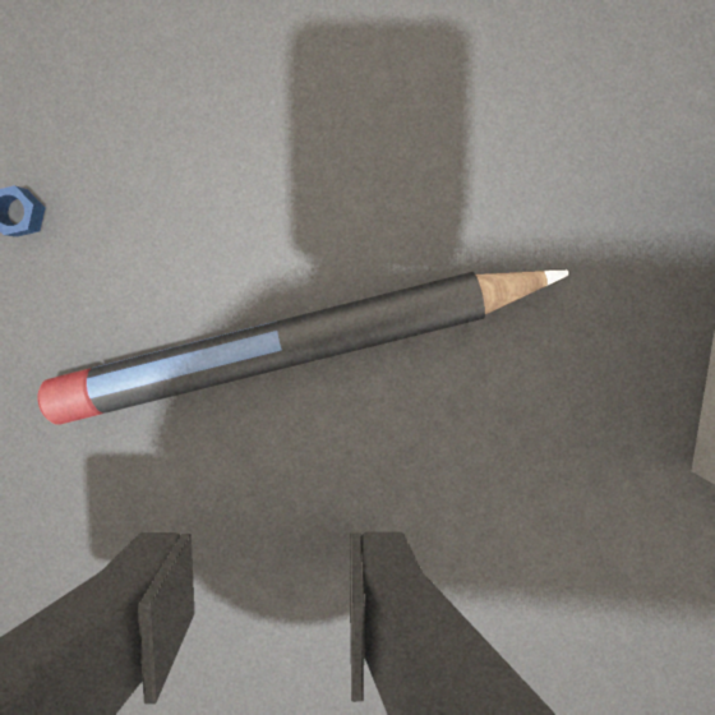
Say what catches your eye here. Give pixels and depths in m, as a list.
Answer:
- pen (284,344): 0.119 m
- nut (30,212): 0.121 m

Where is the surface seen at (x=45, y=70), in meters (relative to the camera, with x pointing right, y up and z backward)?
(-0.069, 0.063, -0.122)

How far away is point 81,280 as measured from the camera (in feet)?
0.42

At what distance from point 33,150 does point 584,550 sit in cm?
16.0

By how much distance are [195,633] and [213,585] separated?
0.01 meters

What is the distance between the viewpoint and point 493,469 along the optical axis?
0.13 meters

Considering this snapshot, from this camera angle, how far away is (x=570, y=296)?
0.13 m

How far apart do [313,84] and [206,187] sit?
0.03 metres

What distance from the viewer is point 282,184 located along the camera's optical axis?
125mm

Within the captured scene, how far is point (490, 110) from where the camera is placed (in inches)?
4.82

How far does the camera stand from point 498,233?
0.13m

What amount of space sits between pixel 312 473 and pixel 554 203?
84mm

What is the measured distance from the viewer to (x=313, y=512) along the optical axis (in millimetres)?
135

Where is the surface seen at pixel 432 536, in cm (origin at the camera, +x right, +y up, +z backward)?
(1.8, -4.4, -13.5)

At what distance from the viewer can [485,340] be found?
0.13 metres
